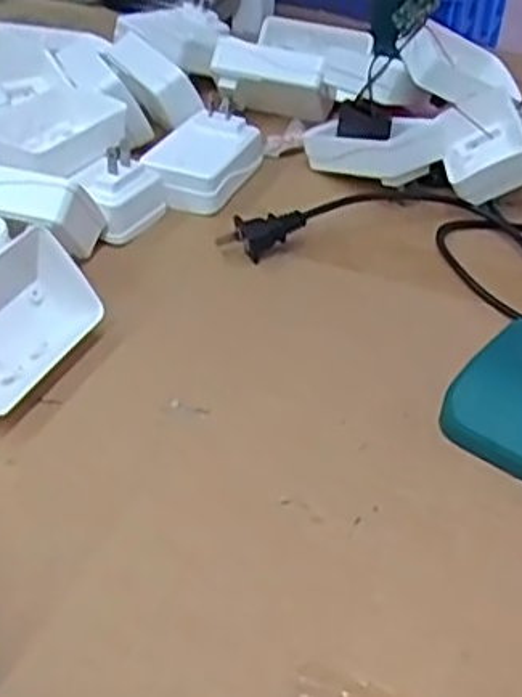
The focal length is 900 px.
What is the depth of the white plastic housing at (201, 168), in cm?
58.4
